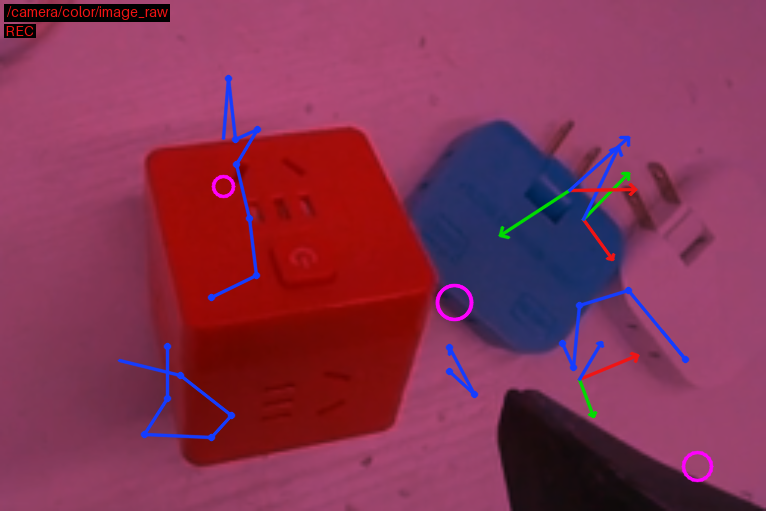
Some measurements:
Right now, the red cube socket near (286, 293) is 51 millimeters from the gripper tips.
